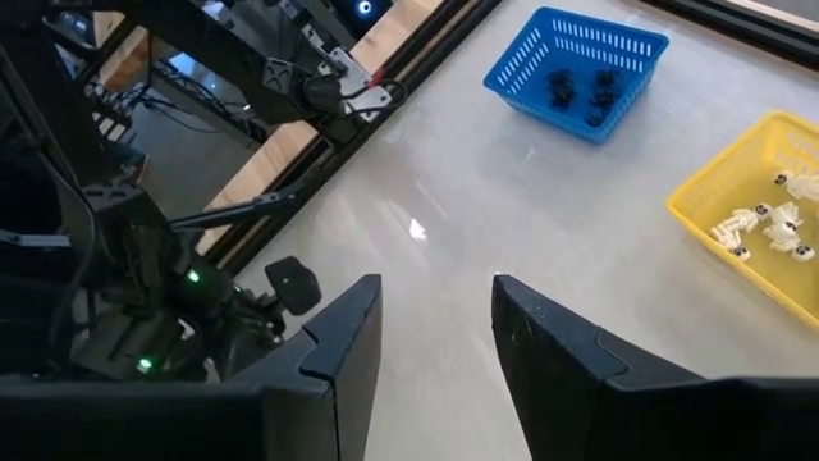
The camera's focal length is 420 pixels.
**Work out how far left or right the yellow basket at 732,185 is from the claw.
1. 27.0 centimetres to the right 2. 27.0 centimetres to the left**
1

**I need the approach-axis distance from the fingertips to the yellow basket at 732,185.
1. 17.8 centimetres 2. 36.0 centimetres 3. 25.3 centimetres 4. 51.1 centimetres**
3

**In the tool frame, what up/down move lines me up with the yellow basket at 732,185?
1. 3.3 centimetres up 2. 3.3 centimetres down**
2

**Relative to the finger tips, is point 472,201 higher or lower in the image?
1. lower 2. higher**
2

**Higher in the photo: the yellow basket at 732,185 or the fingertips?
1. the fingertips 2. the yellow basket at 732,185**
2

